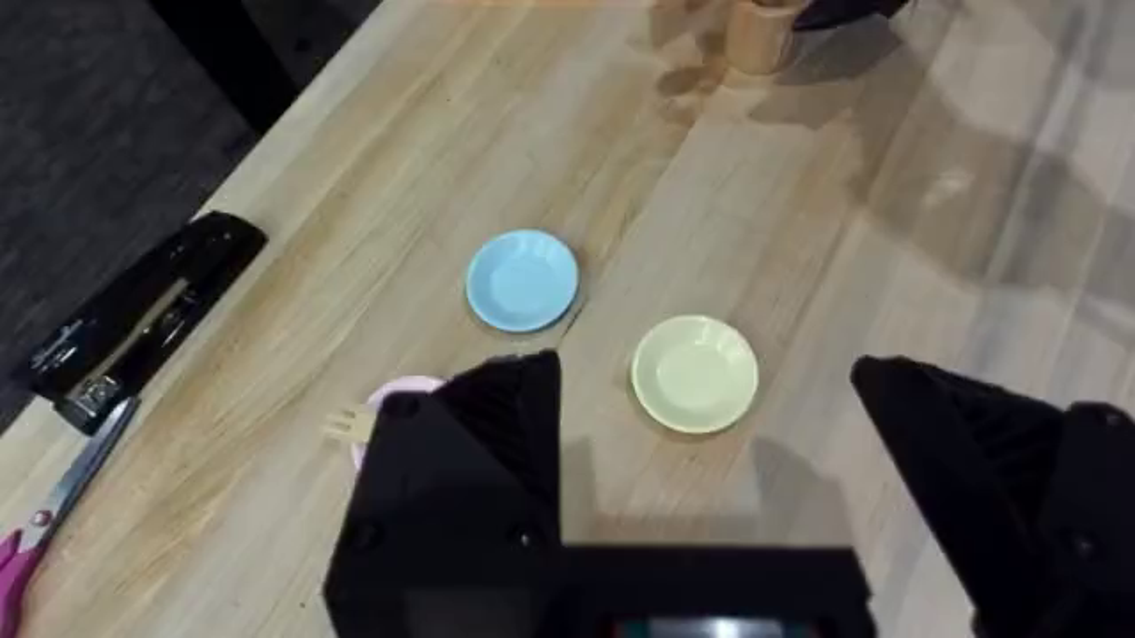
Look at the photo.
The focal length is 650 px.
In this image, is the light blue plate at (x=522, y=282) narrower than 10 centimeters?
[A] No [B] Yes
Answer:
[B]
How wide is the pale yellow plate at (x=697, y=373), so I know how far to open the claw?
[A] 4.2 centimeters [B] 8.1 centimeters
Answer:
[B]
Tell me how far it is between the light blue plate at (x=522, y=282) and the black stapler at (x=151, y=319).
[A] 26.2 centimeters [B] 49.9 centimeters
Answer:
[A]
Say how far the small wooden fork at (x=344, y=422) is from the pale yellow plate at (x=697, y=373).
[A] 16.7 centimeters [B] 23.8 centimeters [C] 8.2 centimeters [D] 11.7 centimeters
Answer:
[B]
